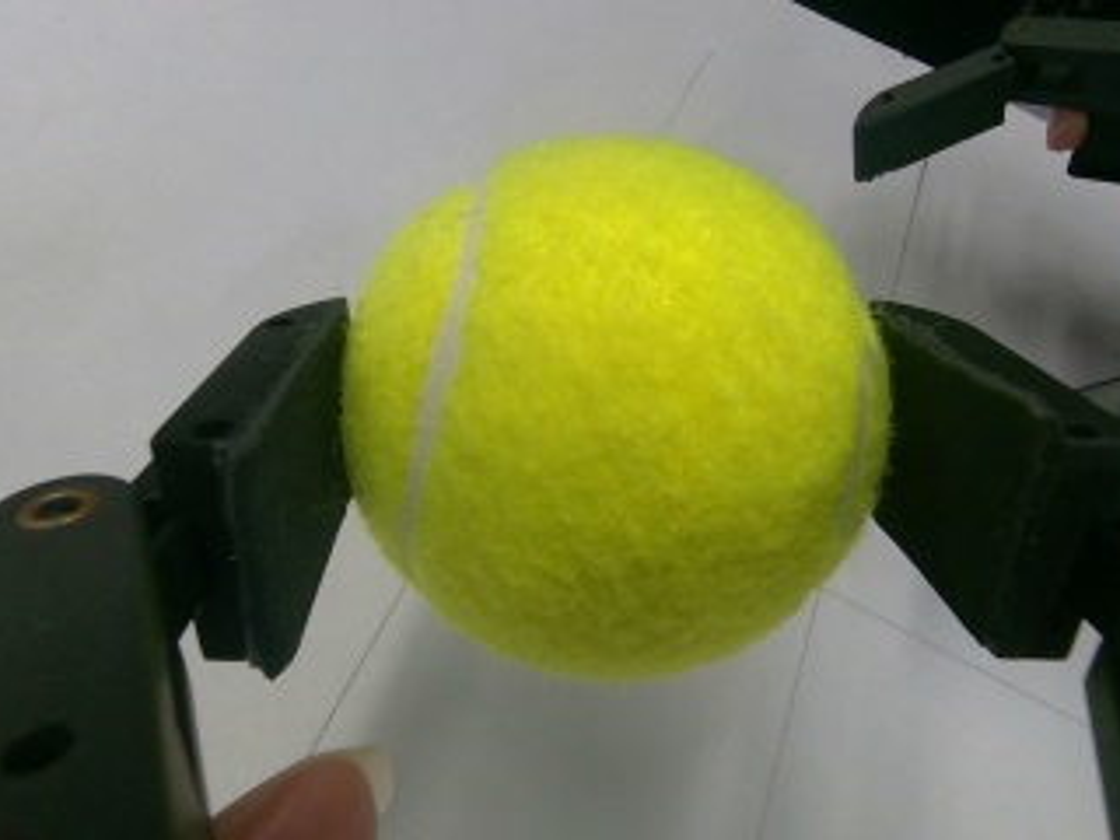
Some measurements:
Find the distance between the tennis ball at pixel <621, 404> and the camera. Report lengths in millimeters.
It's 70 mm away.
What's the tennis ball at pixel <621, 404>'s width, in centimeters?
Somewhere near 6 cm.
